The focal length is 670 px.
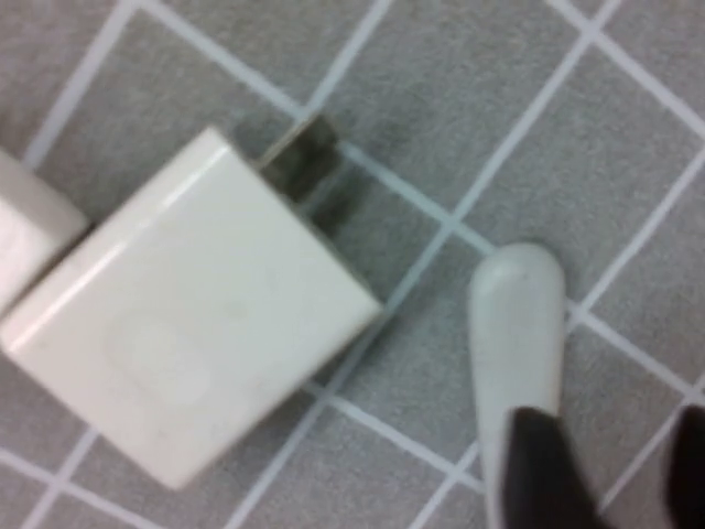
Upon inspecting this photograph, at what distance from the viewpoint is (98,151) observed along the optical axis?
0.14 metres

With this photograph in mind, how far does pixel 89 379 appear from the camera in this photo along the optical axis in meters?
0.12

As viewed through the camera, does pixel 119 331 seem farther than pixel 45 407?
No

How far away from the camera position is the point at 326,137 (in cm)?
12.1

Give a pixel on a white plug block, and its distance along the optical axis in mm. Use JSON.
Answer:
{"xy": [188, 353], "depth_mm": 119}

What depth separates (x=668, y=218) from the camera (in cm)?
15.7

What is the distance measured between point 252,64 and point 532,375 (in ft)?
0.30

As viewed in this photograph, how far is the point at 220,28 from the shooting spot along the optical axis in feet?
0.44

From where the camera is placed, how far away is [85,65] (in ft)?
0.43

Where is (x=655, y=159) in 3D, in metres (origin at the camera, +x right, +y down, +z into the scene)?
(0.070, -0.027, 0.153)

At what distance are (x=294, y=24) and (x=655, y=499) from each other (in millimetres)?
149

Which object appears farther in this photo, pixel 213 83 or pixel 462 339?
pixel 462 339

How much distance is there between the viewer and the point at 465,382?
0.527ft

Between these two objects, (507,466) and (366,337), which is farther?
(366,337)

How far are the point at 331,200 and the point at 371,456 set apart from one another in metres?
0.06

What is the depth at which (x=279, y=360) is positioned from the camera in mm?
121

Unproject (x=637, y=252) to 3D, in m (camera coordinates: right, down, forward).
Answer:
(0.067, -0.006, 0.158)

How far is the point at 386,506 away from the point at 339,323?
6.7cm
